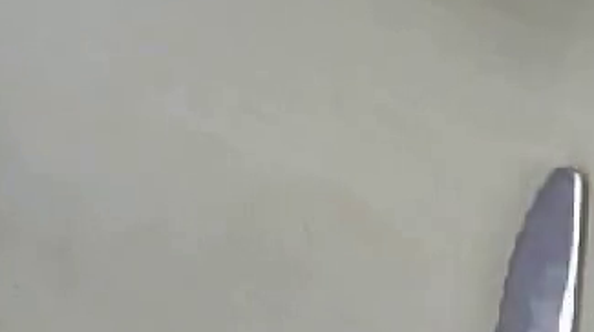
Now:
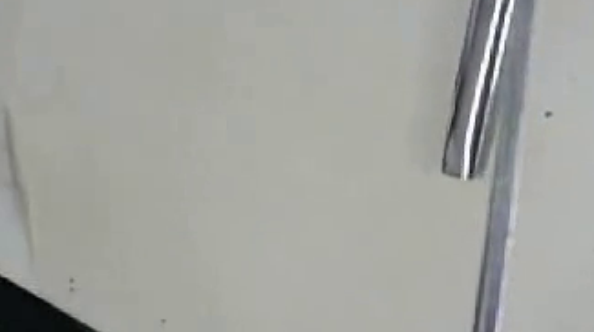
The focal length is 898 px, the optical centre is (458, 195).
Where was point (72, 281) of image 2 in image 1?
out of view
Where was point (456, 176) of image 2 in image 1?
out of view
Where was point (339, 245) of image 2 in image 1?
out of view
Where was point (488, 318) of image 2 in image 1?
out of view
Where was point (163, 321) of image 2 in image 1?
out of view
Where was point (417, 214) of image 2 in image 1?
out of view
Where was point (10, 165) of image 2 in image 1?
out of view
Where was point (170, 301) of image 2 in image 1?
out of view
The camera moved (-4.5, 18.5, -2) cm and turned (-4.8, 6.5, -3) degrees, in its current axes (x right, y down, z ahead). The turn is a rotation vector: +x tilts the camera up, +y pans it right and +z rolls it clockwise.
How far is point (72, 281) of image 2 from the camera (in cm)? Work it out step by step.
Match in image 1: out of view, so can't triangulate
Depth ≈ 30.1 cm
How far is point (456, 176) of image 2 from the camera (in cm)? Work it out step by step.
Match in image 1: out of view, so can't triangulate
Depth ≈ 23.2 cm
